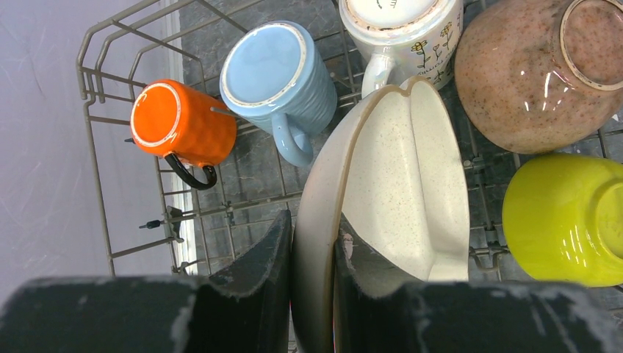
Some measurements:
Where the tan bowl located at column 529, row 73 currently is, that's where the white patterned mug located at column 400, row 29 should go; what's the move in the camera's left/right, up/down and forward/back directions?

Right: 8.5 cm, then down: 3.1 cm, then back: 0.4 cm.

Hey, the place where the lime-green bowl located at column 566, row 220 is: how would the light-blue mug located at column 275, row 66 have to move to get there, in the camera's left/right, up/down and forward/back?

Right: 21.3 cm, then down: 13.2 cm, then back: 7.0 cm.

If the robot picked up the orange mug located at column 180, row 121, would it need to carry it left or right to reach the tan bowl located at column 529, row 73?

Right.

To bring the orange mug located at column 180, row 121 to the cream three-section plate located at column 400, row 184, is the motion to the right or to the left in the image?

Right.

